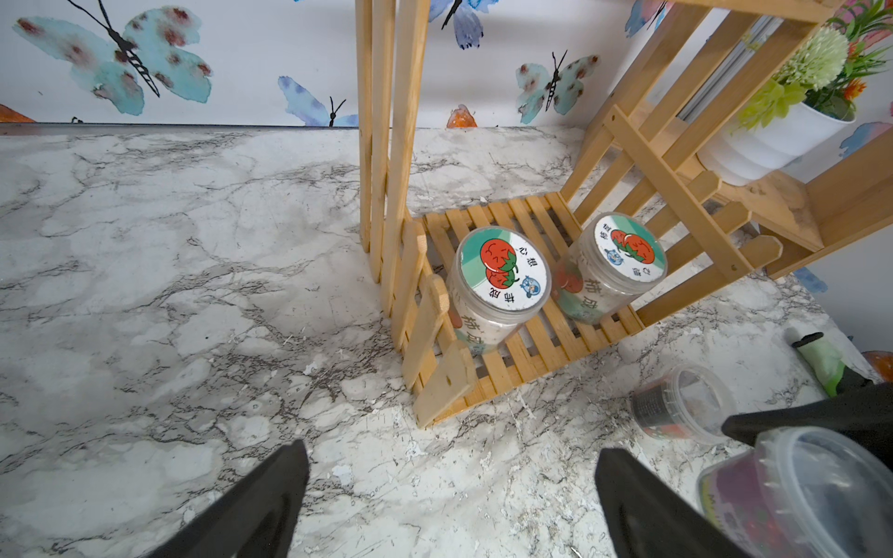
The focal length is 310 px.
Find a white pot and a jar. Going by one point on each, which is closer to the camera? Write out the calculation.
White pot: at (742, 154), depth ≈ 42.2 cm
Jar: at (500, 277), depth ≈ 25.1 cm
Compare the depths: 25.1 < 42.2
Closer: jar
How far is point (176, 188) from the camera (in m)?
0.340
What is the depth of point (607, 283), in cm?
29.6
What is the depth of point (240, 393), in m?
0.265
